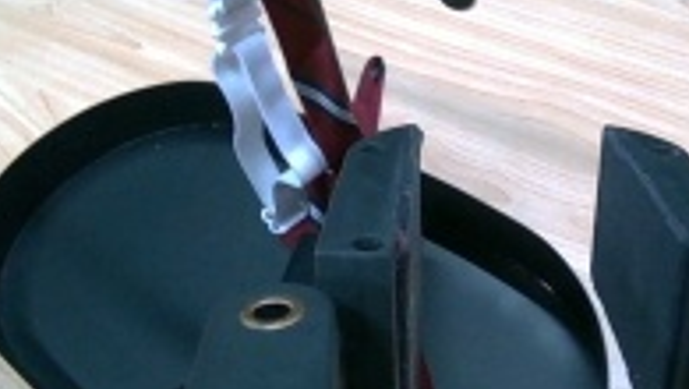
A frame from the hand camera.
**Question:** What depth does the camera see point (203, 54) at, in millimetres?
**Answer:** Point (203, 54) sits about 467 millimetres away.

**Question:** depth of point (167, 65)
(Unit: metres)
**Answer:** Maybe 0.47 metres.

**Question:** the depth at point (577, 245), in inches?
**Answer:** Somewhere near 12 inches.

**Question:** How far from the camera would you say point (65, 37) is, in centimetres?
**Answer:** Estimated at 51 centimetres.

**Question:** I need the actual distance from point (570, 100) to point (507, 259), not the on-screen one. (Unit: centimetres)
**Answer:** My estimate is 11 centimetres.

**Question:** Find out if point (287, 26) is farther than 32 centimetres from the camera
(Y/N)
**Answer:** N

